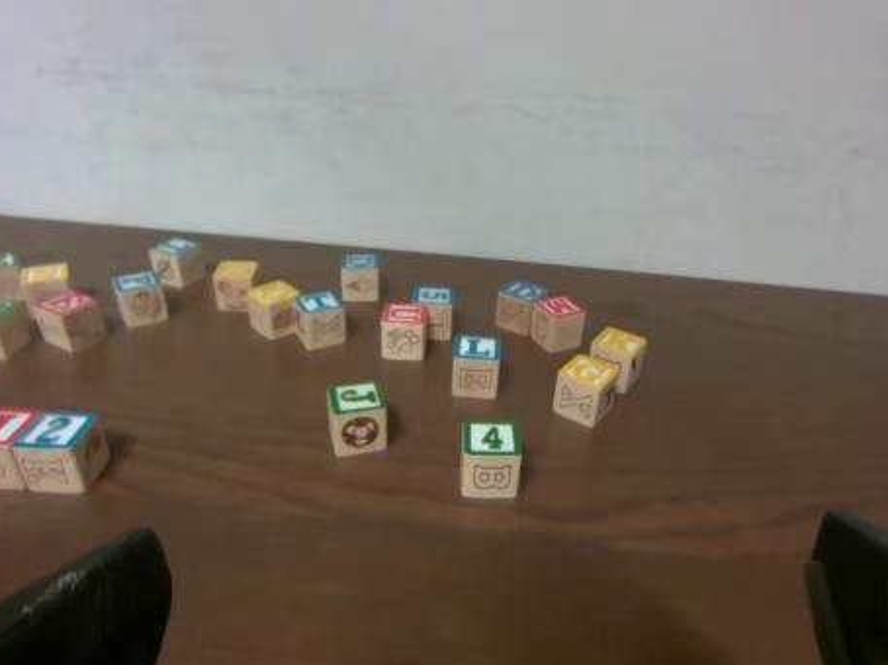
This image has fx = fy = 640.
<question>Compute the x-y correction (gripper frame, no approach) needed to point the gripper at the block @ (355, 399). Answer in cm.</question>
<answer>The gripper should go 7.1 centimetres left and 10.5 centimetres down.</answer>
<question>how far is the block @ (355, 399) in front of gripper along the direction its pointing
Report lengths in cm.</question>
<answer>About 24.4 centimetres.</answer>
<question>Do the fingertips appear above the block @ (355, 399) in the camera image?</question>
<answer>No.</answer>
